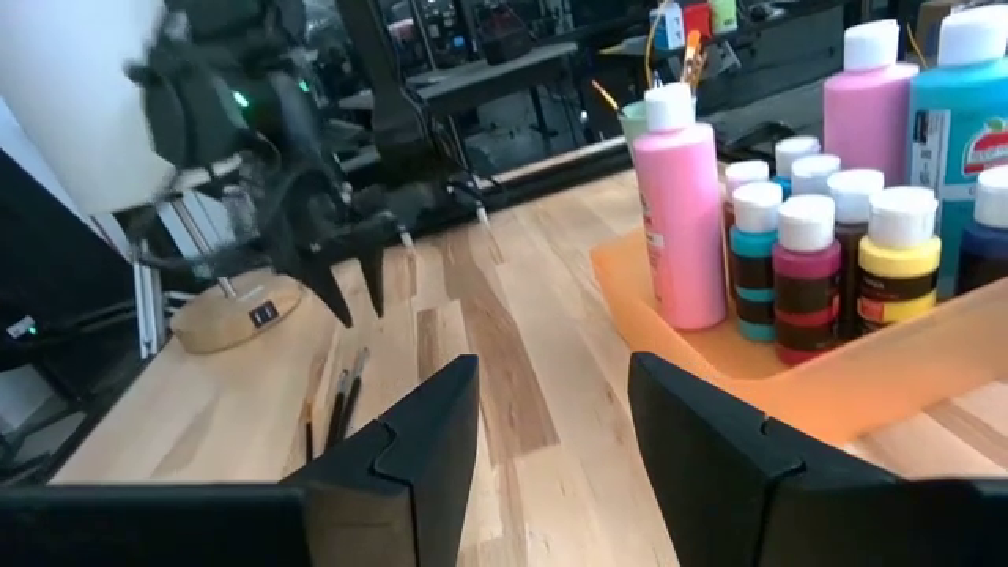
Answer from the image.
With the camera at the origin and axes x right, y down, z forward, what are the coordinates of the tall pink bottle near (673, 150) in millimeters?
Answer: [95, -80, 303]
